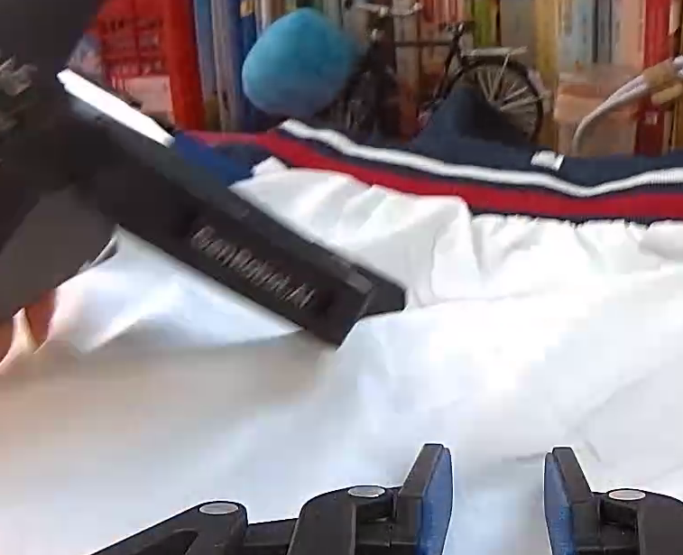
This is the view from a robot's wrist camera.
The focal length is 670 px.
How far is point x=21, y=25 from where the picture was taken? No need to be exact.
13 cm

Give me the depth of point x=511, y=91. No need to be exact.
40 cm

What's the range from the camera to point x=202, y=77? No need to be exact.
51 cm

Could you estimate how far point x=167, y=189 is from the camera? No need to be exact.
16 cm

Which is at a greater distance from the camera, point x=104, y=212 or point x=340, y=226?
point x=340, y=226

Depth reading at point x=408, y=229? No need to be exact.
26 cm

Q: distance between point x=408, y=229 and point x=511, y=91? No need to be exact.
19 cm

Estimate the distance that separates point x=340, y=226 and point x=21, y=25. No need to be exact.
17 cm

